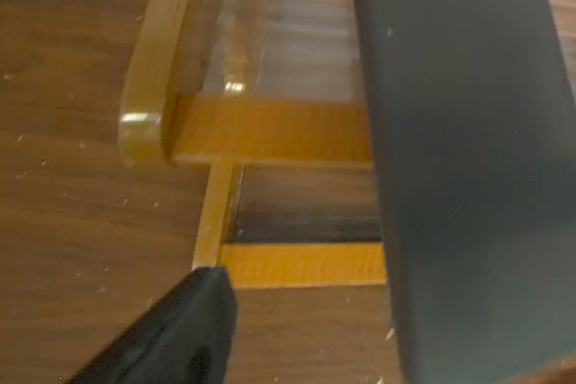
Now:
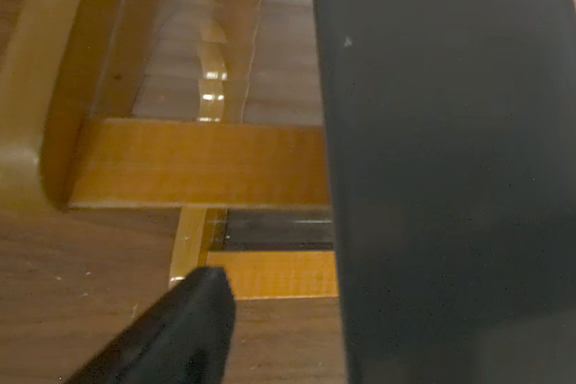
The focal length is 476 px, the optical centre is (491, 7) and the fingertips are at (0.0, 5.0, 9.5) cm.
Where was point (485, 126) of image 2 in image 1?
[488, 97]
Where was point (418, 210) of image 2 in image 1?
[441, 154]
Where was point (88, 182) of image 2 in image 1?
[185, 141]
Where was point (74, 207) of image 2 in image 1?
[174, 161]
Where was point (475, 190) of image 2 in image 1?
[482, 143]
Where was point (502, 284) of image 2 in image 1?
[504, 209]
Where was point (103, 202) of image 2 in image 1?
[197, 156]
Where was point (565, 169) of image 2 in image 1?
[547, 130]
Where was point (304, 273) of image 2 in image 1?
[310, 263]
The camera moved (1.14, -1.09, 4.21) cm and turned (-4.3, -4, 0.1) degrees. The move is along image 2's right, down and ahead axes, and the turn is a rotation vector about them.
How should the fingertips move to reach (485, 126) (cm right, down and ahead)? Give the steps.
In image 1: (488, 97)
Lens distortion: small
Corrected for the turn = (488, 97) rotated by (4.3, 4, -0.1) degrees = (521, 61)
Disparity in y = 61 - 126 = -65 px
Pixels from centre = 61 - 7 = 54 px
Depth = (focal length * move down - pixels from centre * move ahead) / disparity = (476 * (-1.09) - 54 * 4.21) / (-65) = (-518.84 - 227.34) / (-65) = -746.18 / (-65) = 11.5 cm
Right of the camera ~ -0.2 cm
Down from the camera ~ 2.7 cm
Offset = (right, down, depth) - fingertips = (-0.2, 2.7, 11.5) - (0.0, 5.0, 9.5) = (-0.2, -2.3, 2.0) cm
Is that point where the fingertips would close? no
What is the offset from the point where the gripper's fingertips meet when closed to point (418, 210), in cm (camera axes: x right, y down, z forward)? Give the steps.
In image 1: (441, 154)
Lens distortion: small
Corrected for the turn = (441, 154) rotated by (4.3, 4, -0.1) degrees = (475, 115)
Disparity in y = 115 - 210 = -95 px
Pixels from centre = 115 - 7 = 108 px
Depth = (focal length * move down - pixels from centre * move ahead) / disparity = (476 * (-1.09) - 108 * 4.21) / (-95) = (-518.84 - 454.68) / (-95) = -973.52 / (-95) = 10.2 cm
Right of the camera ~ -1.6 cm
Down from the camera ~ 4.1 cm
Offset = (right, down, depth) - fingertips = (-1.6, 4.1, 10.2) - (0.0, 5.0, 9.5) = (-1.6, -0.9, 0.7) cm
Is that point where the fingertips would close? maybe
